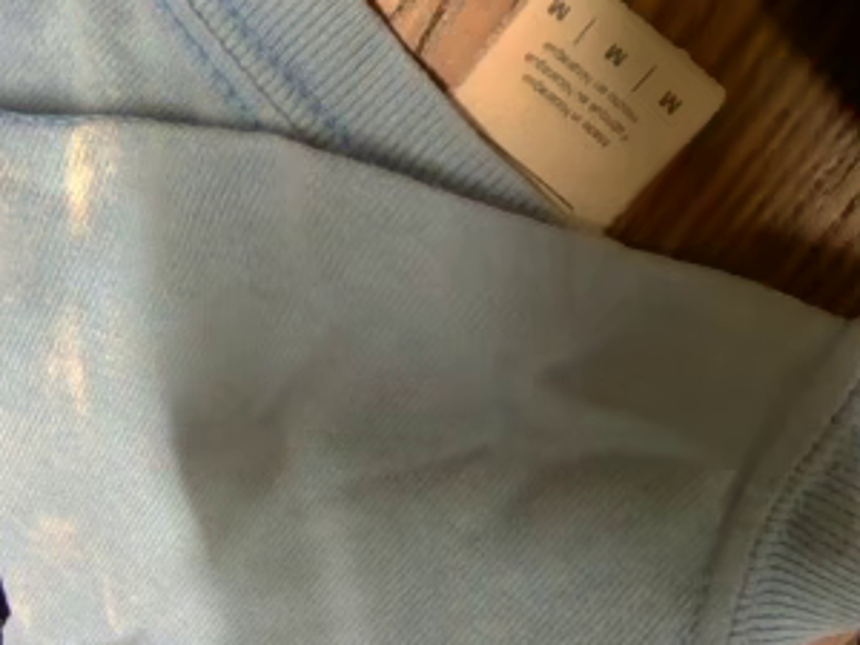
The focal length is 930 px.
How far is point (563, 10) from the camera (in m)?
0.111
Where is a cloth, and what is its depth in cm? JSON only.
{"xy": [44, 256], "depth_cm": 13.3}
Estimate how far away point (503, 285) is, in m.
0.123
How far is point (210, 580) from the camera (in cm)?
14.6
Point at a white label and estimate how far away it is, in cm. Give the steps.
Position in the image: (586, 93)
Endpoints: (504, 26), (664, 166)
Size in pixels = √((664 − 504)² + (166 − 26)²) = 213 px
Real size ≈ 2.6 cm
Depth = focal length × real size ÷ size in pixels = 930 × 2.6 ÷ 213 = 11.4 cm
